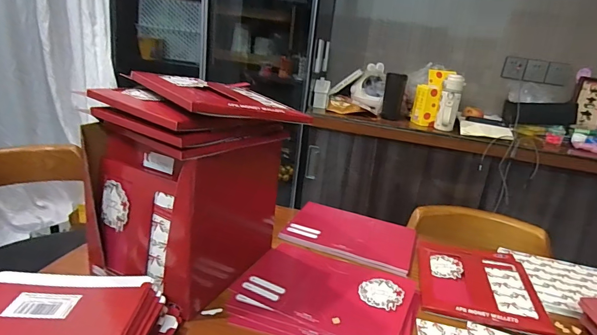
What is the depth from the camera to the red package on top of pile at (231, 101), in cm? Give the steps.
Edge pixels: (147, 89), (307, 114)
Actual span across the view ≈ 23.7 cm
Span in pixels = sqrt((307 - 147)^2 + (114 - 89)^2) = 162 px
Focal length ≈ 370 px
Distance = focal length * actual span / span in pixels = 370 * 23.7 / 162 = 54.1 cm
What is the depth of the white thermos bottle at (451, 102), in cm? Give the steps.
Edge pixels: (456, 73), (442, 131)
Actual span across the view ≈ 22.9 cm
Span in pixels = sqrt((456 - 442)^2 + (131 - 73)^2) = 60 px
Distance = focal length * actual span / span in pixels = 370 * 22.9 / 60 = 141.2 cm
